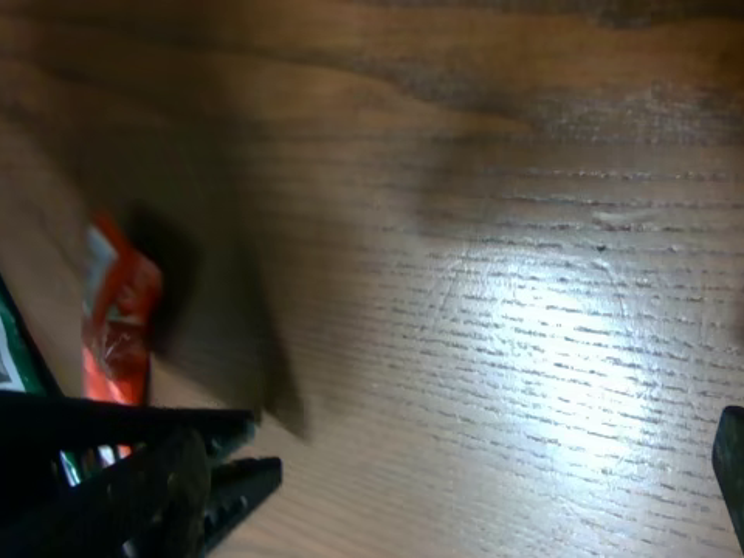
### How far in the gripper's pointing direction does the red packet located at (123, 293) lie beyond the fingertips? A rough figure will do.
Around 9 cm.

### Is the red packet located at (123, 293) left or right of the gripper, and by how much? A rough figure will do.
12 cm to the left.

